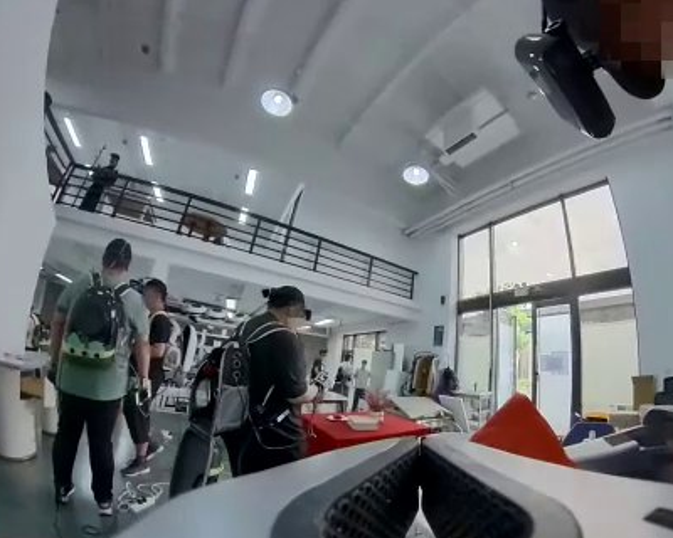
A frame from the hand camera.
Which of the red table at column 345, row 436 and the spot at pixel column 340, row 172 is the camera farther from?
The spot at pixel column 340, row 172
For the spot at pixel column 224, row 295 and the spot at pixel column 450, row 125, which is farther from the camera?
The spot at pixel column 224, row 295
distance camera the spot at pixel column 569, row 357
2.60 m
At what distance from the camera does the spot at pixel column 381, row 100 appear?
4.63 m
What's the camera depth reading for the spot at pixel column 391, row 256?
6.17 m
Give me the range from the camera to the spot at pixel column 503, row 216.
4.58 m
